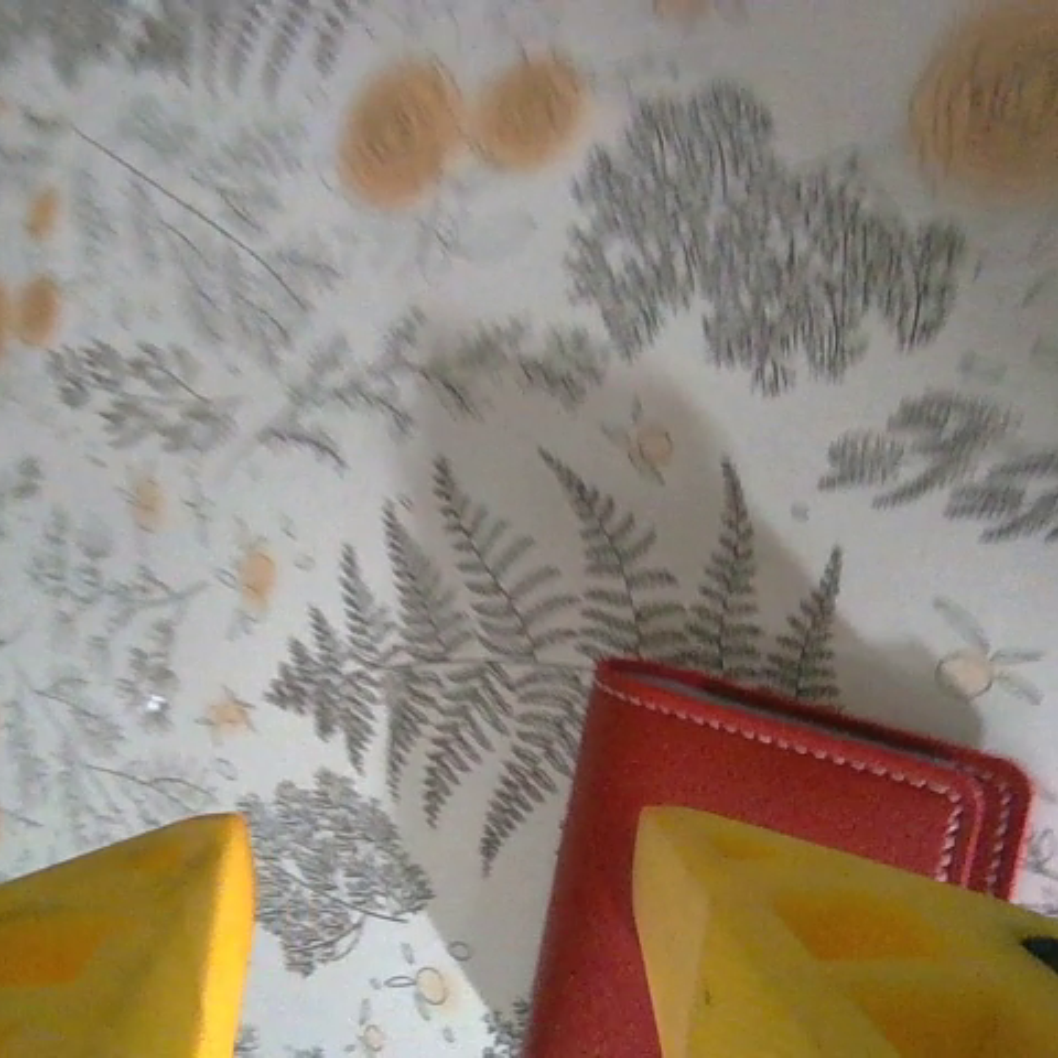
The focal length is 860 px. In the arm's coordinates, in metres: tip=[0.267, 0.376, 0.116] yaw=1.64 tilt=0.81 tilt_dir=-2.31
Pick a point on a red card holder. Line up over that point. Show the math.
Red card holder: at (940, 810)
Spot straight below the gripper: (706, 754)
Gap right in the image ~ 0.038 m
Gap up in the image ~ -0.007 m
Image right, in the arm's axes = (cos(yaw), sin(yaw)) = (cos(1.64), sin(1.64)) = (-0.069, 0.998)
Image up, in the arm's axes = (-sin(yaw), cos(yaw)) = (-0.998, -0.069)
Move = gap right * image right + gap up * image up = 0.038 * (-0.069, 0.998) + (-0.007) * (-0.998, -0.069) = (0.004, 0.038) m
Target = tip + move = (0.267, 0.376) + (0.004, 0.038) = (0.271, 0.414) m
Distance to move = sqrt(0.004**2 + 0.038**2) = 0.038 m
Lined up before the move (within 0.02 m)? 0.038 >= 0.02, so no
